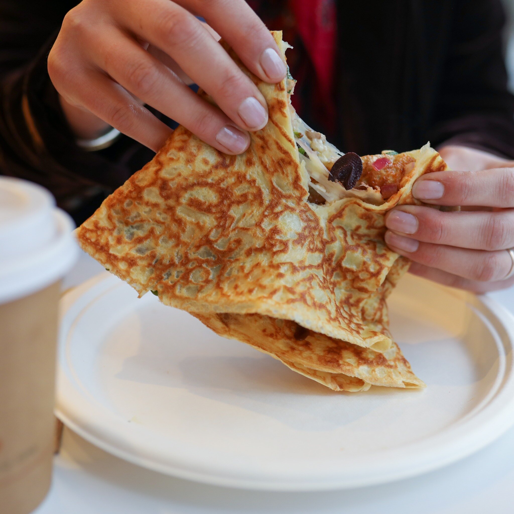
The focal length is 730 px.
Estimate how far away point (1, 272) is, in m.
0.187
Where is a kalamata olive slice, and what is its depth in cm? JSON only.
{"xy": [347, 170], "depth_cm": 30.3}
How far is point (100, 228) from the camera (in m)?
0.299
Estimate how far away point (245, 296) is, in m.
0.278
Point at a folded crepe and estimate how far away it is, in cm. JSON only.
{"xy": [270, 242], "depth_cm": 29.0}
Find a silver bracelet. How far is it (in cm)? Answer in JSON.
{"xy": [99, 141], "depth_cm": 46.0}
